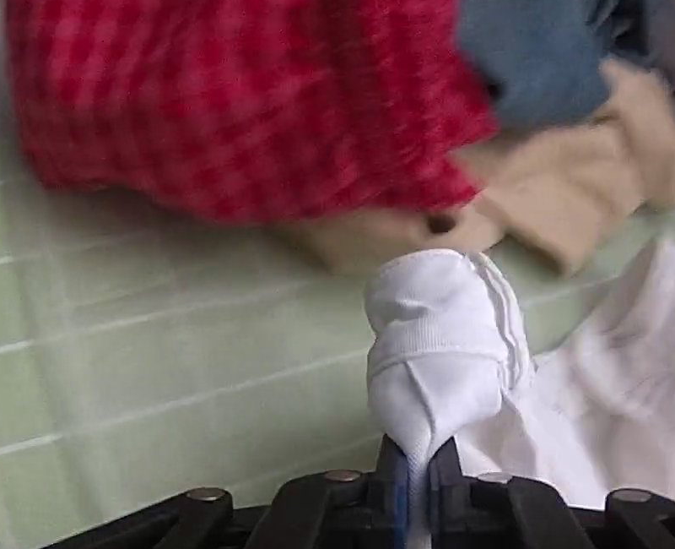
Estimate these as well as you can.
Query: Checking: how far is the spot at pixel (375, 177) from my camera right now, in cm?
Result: Roughly 24.3 cm from the viewpoint.
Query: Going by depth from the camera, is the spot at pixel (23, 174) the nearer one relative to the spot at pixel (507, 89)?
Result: Yes.
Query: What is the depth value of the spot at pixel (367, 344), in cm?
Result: 30.4 cm.
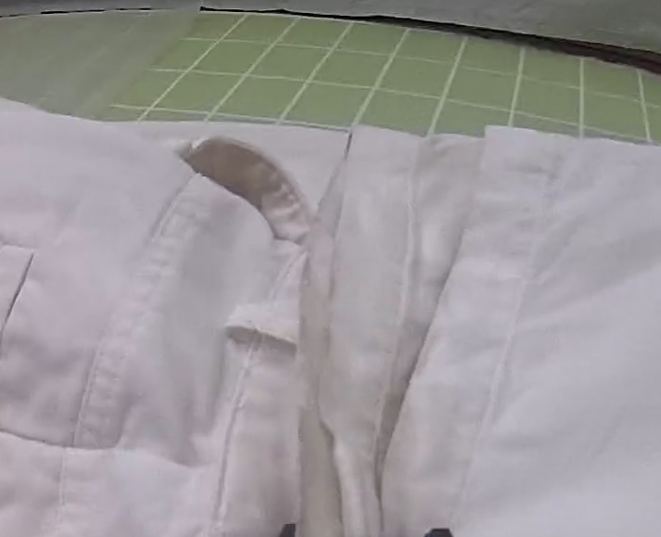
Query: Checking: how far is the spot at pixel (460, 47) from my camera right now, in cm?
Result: Roughly 42.7 cm from the viewpoint.
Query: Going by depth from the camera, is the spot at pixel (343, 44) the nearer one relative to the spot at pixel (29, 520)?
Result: No.
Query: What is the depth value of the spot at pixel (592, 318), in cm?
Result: 20.3 cm.
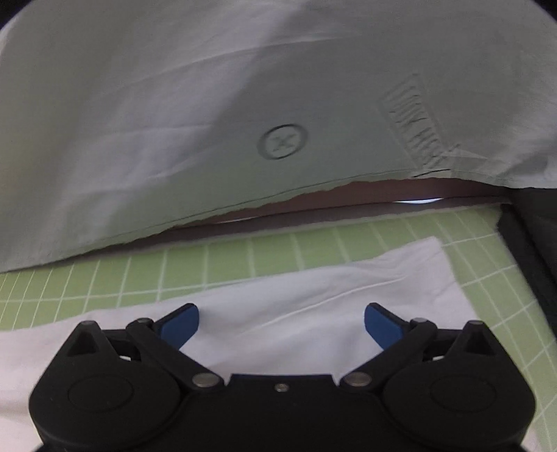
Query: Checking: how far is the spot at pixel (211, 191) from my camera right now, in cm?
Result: Roughly 20.9 cm from the viewpoint.
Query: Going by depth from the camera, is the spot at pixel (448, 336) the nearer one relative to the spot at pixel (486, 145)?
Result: Yes.
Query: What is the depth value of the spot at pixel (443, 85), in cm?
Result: 15.4 cm.
